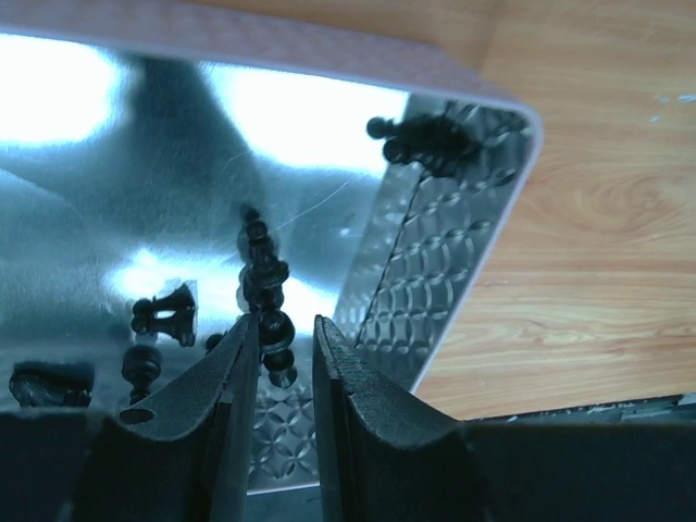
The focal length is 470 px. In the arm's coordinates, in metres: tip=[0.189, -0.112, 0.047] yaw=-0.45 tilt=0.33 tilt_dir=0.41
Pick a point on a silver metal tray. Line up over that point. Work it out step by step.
Silver metal tray: pixel (456, 272)
Spot straight below the gripper: (268, 269)
Gap right in the picture: about 0.057 m
Gap up in the picture: about 0.012 m
Picture right, in the arm's axes = (cos(yaw), sin(yaw)) = (cos(-0.45), sin(-0.45)) = (0.900, -0.435)
Picture up, in the arm's axes = (-sin(yaw), cos(yaw)) = (0.435, 0.900)
Move = gap right * picture right + gap up * picture up = 0.057 * (0.900, -0.435) + 0.012 * (0.435, 0.900) = (0.057, -0.014) m
New position = tip + move = (0.189, -0.112) + (0.057, -0.014) = (0.246, -0.126) m
Distance to move = sqrt(0.057^2 + (-0.014)^2) = 0.059 m
Lined up before moving (within 0.02 m)? 0.059 >= 0.02, so no
